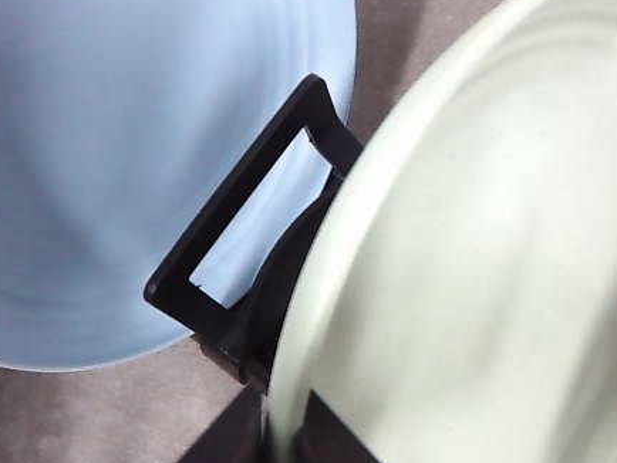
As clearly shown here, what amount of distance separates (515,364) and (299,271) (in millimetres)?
124

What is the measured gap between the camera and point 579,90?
6.03 inches

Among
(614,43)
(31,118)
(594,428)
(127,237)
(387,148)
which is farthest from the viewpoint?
(127,237)

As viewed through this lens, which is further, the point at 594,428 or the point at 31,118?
the point at 31,118

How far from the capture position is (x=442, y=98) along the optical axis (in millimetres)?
106

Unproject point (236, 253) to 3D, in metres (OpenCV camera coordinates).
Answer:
(-0.031, 0.010, 0.276)

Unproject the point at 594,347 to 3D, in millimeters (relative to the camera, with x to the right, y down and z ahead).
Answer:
(81, 33, 187)

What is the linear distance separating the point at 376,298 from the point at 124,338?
0.494ft

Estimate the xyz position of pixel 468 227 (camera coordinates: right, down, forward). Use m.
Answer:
(0.037, -0.001, 0.151)

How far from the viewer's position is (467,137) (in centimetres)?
14.1

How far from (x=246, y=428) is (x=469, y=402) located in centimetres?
8.1

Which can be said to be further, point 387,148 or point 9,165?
point 9,165

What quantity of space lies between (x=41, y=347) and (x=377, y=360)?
0.470 ft

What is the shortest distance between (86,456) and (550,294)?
0.217m

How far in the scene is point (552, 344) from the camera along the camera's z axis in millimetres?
177

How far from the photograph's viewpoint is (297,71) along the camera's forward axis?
0.882 feet

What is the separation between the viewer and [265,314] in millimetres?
271

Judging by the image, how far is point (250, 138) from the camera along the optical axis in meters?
0.267

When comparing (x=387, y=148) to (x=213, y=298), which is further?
(x=213, y=298)

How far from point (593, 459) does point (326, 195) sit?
143 mm

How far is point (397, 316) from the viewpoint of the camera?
14.3 centimetres

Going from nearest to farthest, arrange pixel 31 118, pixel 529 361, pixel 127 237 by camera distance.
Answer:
pixel 529 361, pixel 31 118, pixel 127 237

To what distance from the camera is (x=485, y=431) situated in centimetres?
16.9
